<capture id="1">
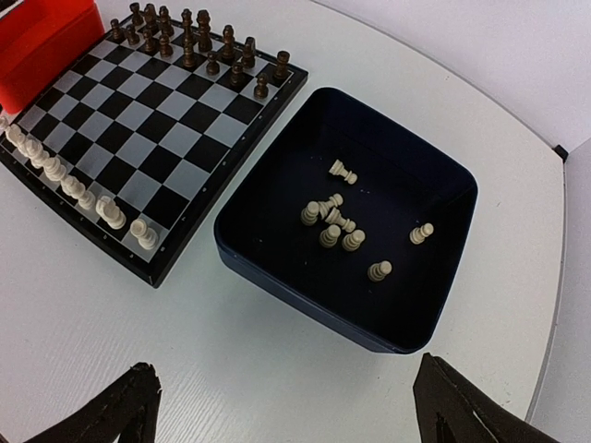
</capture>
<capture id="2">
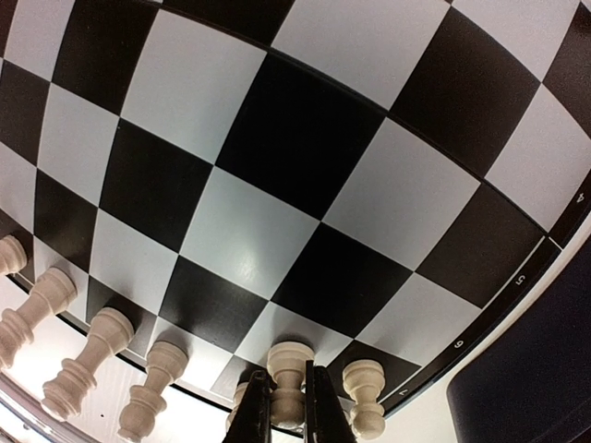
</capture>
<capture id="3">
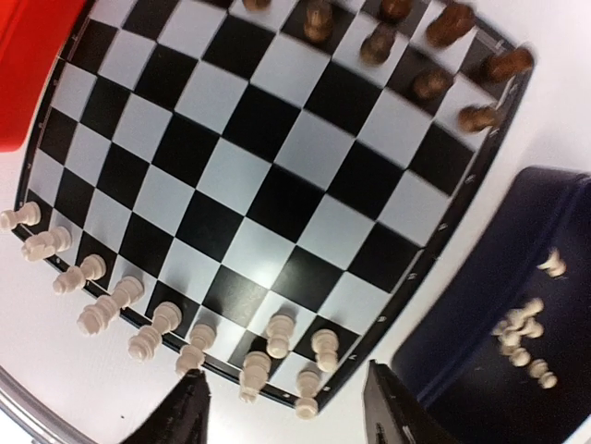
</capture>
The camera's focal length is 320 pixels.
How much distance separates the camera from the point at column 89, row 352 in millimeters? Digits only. 225
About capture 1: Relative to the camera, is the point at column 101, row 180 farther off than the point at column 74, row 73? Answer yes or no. no
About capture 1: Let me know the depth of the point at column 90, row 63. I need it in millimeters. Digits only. 310
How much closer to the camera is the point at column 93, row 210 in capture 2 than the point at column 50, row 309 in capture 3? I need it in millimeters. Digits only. 129
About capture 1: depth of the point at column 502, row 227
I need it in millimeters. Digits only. 326
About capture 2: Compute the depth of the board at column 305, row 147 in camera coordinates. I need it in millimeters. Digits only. 76
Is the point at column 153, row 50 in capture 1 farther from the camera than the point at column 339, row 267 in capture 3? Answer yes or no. yes
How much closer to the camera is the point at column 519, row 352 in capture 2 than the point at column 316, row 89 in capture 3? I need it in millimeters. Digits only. 55
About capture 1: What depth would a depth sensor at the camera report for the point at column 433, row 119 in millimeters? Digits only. 368
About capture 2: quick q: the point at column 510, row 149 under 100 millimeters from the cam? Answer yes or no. yes
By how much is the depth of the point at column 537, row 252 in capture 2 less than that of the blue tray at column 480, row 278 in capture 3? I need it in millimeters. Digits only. 82
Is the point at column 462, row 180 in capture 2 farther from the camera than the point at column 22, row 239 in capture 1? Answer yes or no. no
